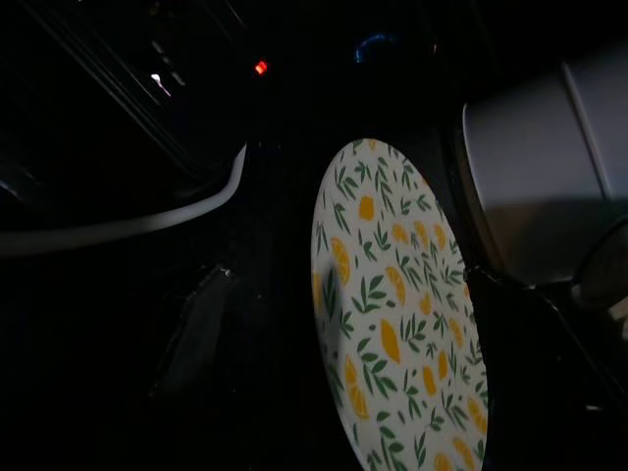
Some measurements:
Q1. What's the distance between pixel (568, 171) and pixel (216, 186) (millimeters)?
A1. roughly 306mm

Q2. What's the distance between pixel (171, 111) and pixel (132, 70) (millimeters)?
A2. roughly 13mm

Q3. What's the distance between pixel (612, 152) and pixel (31, 254) (millimeters)?
A3. roughly 369mm

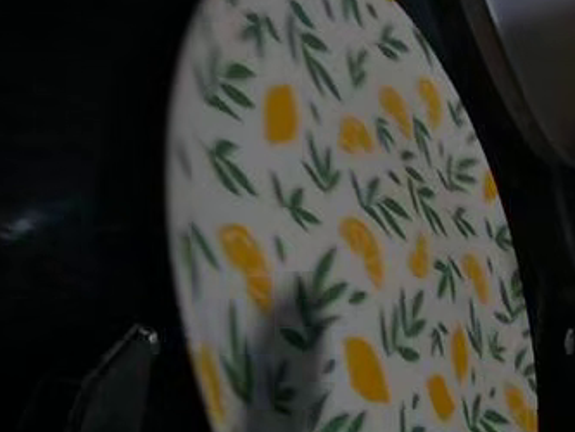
Q4. What's the distance between pixel (449, 121) and pixel (491, 209) (millimeters)?
A4. roughly 40mm

Q5. What's the distance between pixel (508, 334) and pixel (11, 308) (millimeters)?
A5. roughly 202mm

Q6. What's the distance between pixel (439, 282) and pixel (297, 121) (millimeters)?
A6. roughly 86mm

